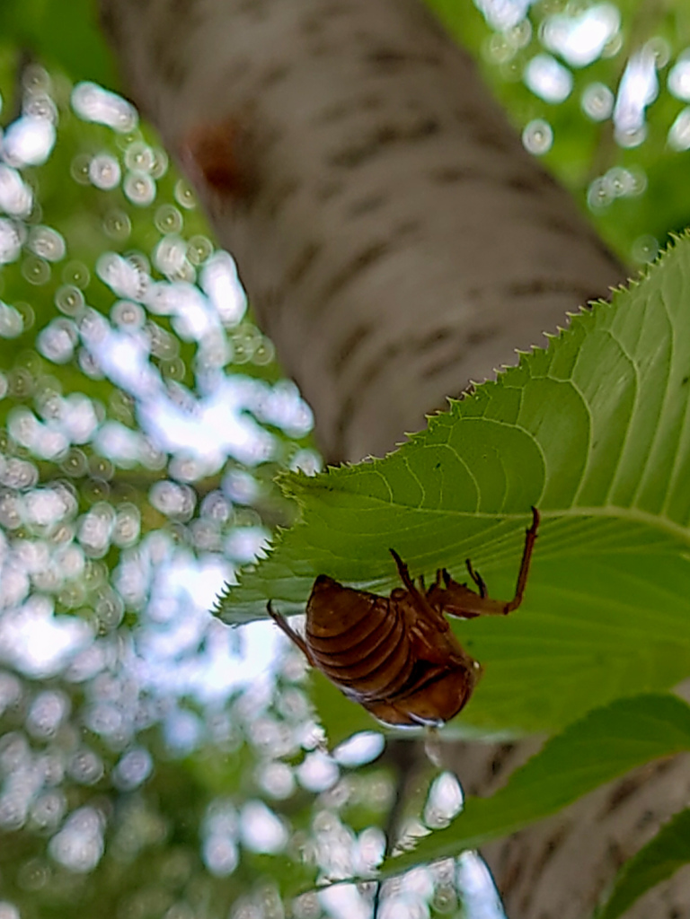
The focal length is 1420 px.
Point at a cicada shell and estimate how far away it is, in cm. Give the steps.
Location: (401, 641)
Endpoints: (309, 660), (521, 602)
Size in the image = sqrt((521 - 309)**2 + (660 - 602)**2) = 220 px
Real size ~ 2.7 cm
Distance from the camera = focal length * real size / size in the image = 1420 * 2.7 / 220 = 17.4 cm
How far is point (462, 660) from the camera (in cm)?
18.6
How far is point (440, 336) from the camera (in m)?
0.21
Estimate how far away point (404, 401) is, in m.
0.21
